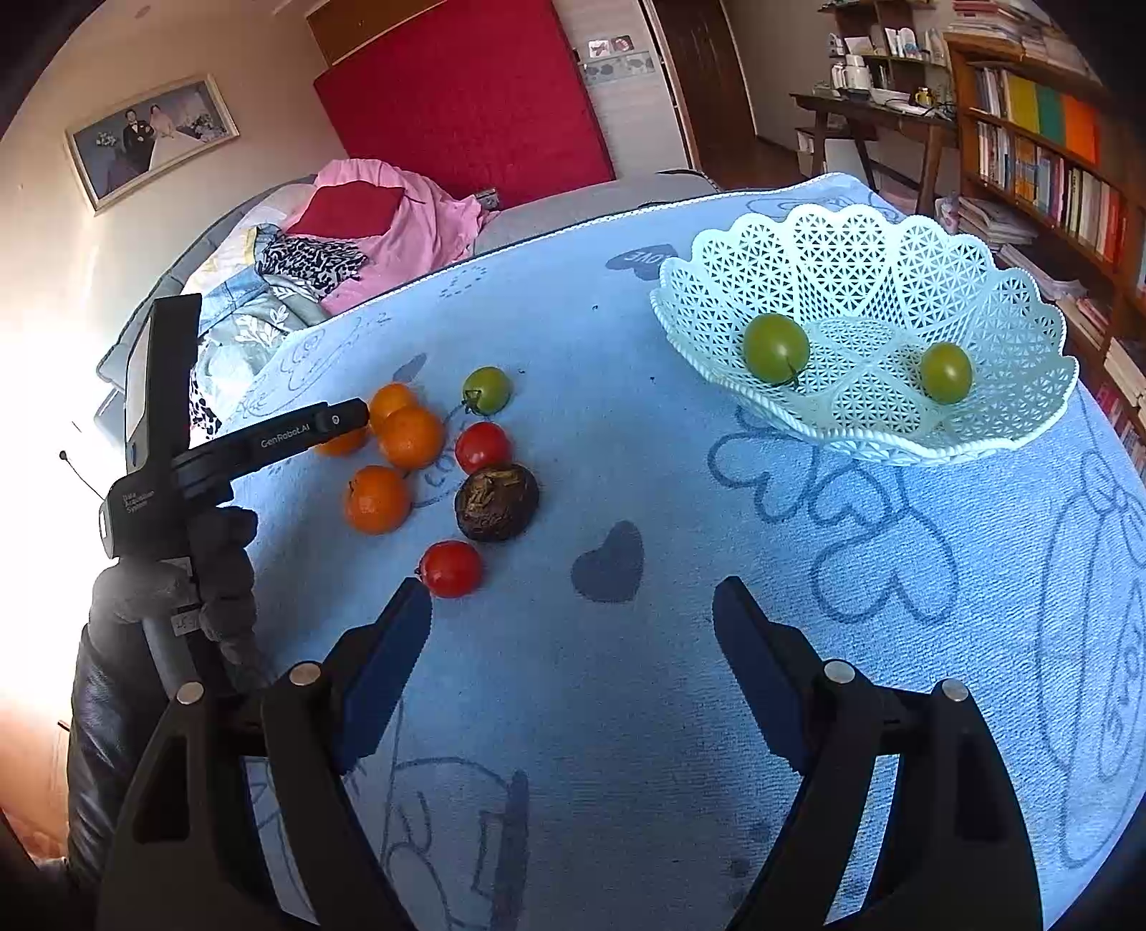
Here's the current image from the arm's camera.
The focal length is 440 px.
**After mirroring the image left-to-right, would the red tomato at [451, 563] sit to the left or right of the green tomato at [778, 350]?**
right

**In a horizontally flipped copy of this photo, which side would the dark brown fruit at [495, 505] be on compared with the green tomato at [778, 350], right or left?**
right

